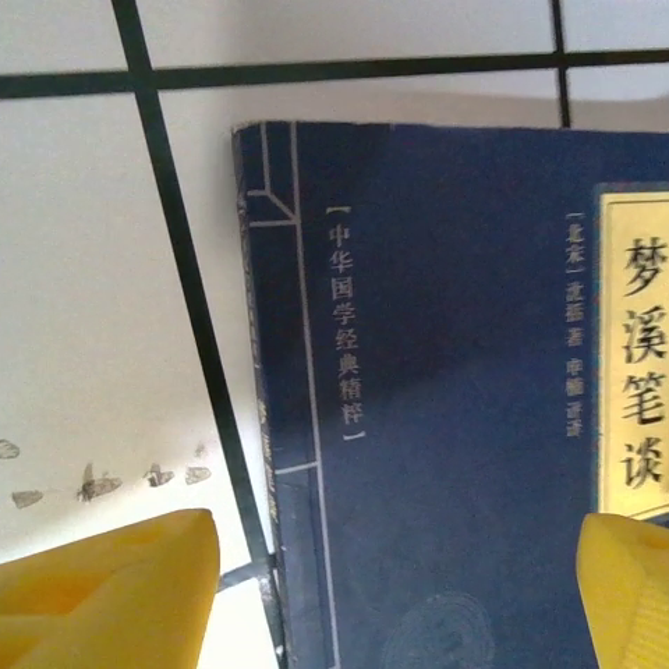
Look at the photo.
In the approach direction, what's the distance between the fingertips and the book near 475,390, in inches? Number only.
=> 1.5
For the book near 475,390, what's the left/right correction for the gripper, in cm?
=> right 1.8
